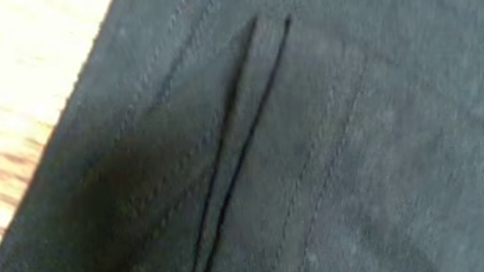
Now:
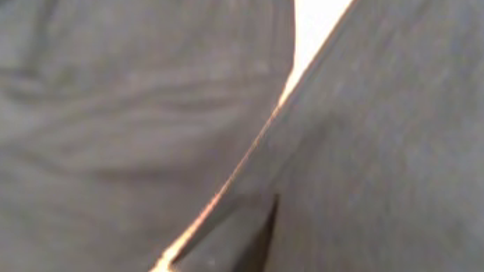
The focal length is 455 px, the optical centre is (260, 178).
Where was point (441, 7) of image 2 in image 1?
out of view
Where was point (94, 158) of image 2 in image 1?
out of view
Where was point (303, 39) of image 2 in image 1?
out of view
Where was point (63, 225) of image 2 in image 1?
out of view
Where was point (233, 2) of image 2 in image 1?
out of view
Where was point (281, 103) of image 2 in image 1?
out of view
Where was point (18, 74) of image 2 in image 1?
out of view
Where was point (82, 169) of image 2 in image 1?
out of view
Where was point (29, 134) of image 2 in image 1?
out of view
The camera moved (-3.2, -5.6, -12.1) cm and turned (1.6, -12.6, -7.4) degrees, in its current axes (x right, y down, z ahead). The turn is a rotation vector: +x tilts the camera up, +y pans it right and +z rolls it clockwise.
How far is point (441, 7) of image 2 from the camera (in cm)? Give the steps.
Match in image 1: out of view, so can't triangulate
Estimated depth ≈ 24.8 cm
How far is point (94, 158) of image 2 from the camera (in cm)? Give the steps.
Match in image 1: out of view, so can't triangulate
Estimated depth ≈ 24.0 cm
